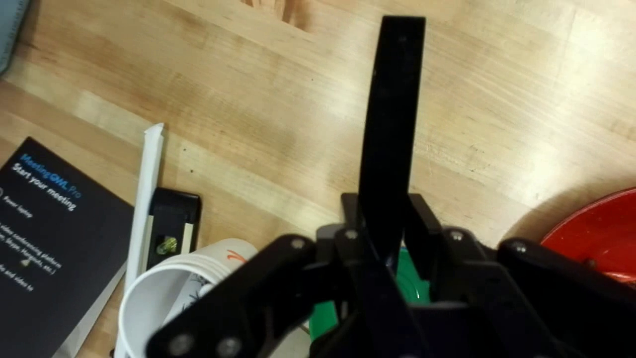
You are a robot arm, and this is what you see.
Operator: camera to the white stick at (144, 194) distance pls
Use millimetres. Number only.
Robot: 320
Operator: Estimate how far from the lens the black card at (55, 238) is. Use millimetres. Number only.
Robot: 333
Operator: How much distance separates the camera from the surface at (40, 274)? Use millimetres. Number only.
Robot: 327
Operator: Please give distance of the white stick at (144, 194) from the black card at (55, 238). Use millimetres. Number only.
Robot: 97
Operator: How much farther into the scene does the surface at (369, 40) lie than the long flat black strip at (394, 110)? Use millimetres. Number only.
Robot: 156
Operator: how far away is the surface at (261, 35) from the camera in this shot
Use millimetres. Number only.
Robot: 318
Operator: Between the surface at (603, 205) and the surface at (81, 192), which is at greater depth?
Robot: surface at (81, 192)
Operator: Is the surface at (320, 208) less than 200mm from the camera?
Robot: No.
